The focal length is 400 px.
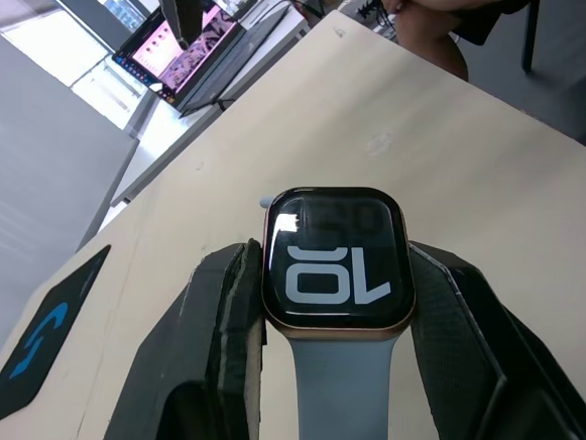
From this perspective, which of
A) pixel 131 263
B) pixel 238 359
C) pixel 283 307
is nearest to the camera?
pixel 238 359

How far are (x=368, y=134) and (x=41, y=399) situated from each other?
514 millimetres

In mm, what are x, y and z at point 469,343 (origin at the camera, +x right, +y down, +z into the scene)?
(29, 20, 63)

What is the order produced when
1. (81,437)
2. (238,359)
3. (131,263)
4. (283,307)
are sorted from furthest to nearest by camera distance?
(131,263), (81,437), (283,307), (238,359)

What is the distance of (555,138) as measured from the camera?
0.209 metres

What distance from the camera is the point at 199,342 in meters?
0.060

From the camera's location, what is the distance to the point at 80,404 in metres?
0.412

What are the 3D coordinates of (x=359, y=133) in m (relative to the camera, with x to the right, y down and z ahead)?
(0.064, -0.083, 0.382)

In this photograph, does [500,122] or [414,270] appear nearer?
[414,270]

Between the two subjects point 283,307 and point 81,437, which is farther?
point 81,437

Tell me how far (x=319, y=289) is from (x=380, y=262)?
15 mm

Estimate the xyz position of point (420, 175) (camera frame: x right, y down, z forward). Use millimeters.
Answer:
(86, -31, 269)

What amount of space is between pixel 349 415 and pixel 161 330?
48 millimetres

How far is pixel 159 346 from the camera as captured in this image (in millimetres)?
62

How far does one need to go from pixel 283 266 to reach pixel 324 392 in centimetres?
2.9

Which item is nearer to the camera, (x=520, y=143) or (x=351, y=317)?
(x=351, y=317)

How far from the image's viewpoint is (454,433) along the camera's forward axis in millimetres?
68

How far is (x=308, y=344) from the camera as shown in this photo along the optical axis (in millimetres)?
84

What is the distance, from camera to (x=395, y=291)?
8.3 cm

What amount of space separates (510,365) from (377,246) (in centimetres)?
3.8

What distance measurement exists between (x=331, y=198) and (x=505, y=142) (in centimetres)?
18.0

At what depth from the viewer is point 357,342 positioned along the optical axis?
3.27 inches

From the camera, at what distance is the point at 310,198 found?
102 millimetres
